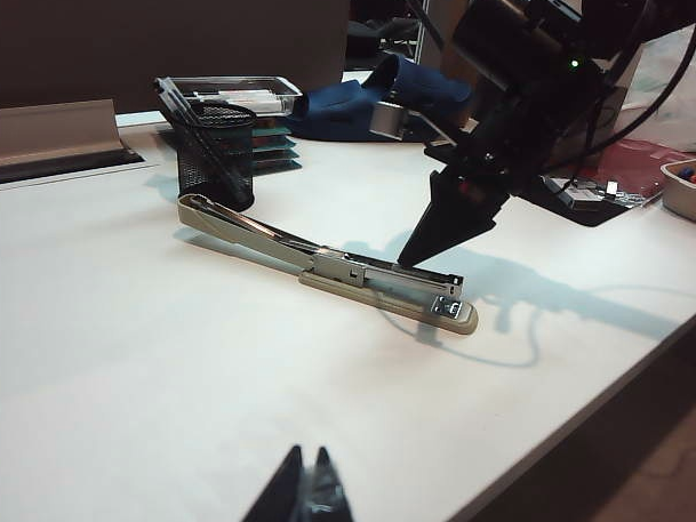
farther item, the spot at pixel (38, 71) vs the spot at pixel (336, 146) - the spot at pixel (336, 146)
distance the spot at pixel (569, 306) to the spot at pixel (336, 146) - 43.6 centimeters
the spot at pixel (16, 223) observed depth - 51.3 centimeters
